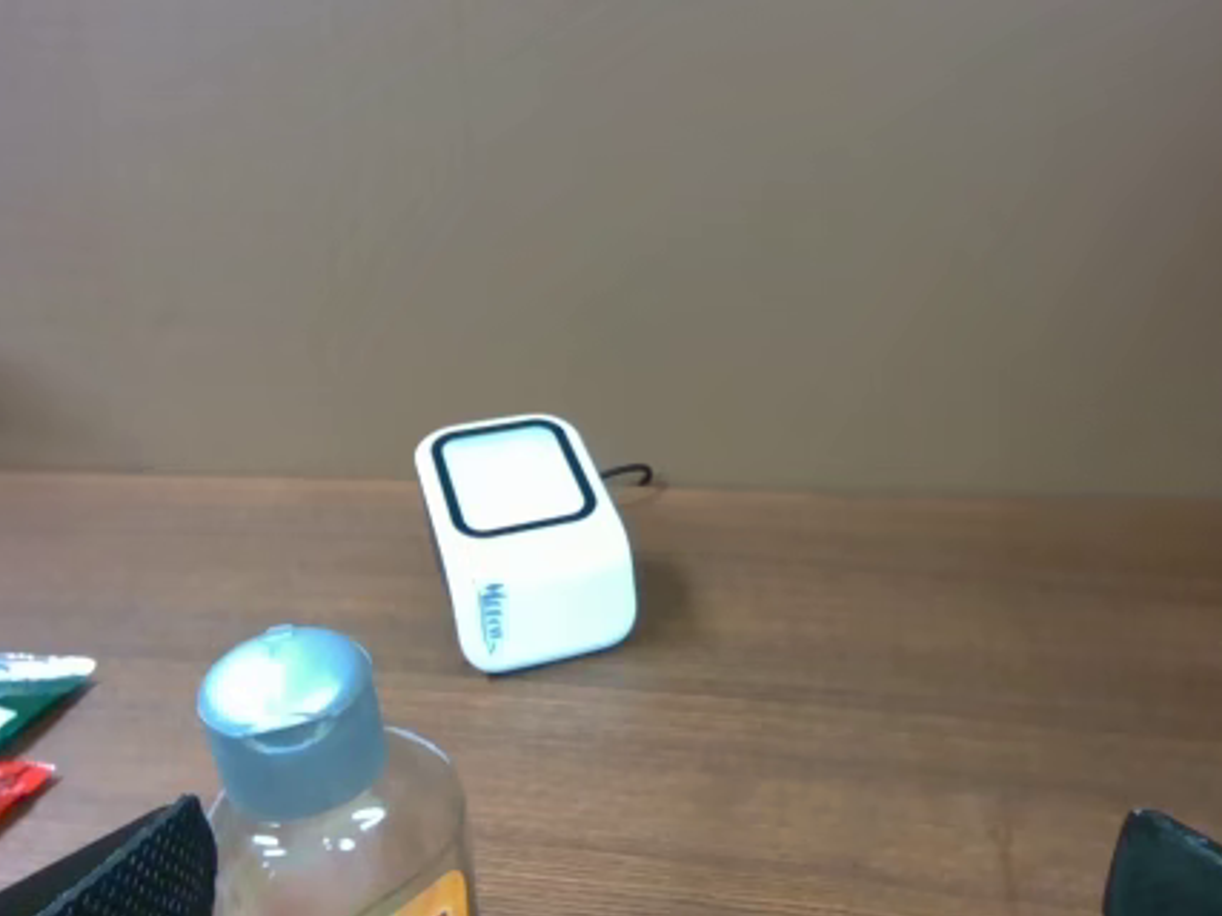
### Is the scanner too big across to fit between gripper fingers set to 6.4 cm? (yes/no)
yes

### Image-space vertical direction needed to move the bottle onto the scanner: up or down?
up

### Determine whether the bottle must move left or right to become horizontally centred in the image.
right

### Is the bottle farther from or closer to the camera than the scanner? State which.
closer

